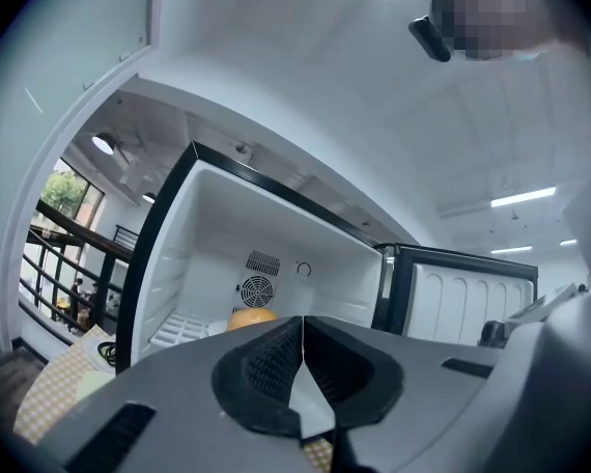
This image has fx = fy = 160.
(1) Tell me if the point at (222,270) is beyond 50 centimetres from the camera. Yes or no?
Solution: No.
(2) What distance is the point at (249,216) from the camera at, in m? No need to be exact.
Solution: 0.28 metres.
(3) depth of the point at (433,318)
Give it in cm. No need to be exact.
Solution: 21 centimetres.
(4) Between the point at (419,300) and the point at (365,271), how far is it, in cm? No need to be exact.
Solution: 13 centimetres.
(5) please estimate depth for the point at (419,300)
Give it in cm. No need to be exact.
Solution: 24 centimetres.
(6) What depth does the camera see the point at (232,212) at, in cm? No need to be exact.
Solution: 27 centimetres.
